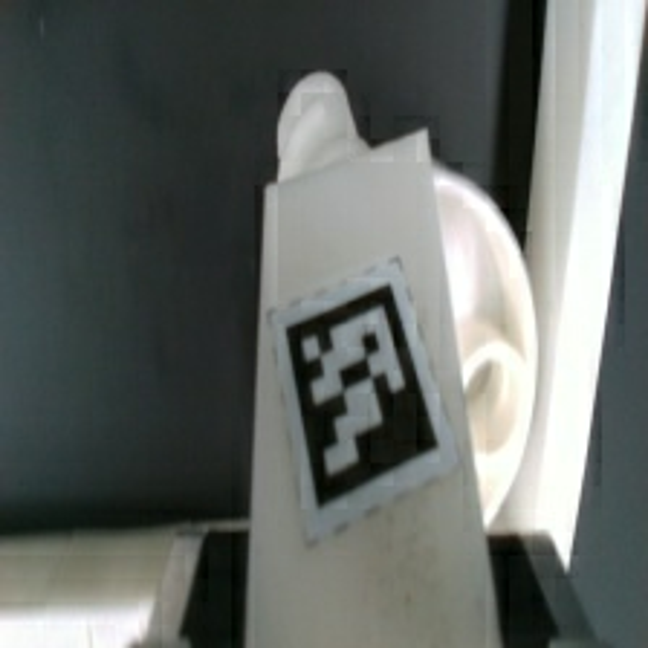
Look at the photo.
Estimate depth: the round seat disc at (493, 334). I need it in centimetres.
~18.3 centimetres
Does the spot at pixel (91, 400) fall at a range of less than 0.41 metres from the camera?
yep
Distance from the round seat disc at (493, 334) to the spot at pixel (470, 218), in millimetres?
~28 millimetres
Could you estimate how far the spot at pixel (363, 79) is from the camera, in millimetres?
~184 millimetres
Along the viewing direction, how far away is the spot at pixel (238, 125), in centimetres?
~18.1 centimetres
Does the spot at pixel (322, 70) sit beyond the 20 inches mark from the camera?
nope
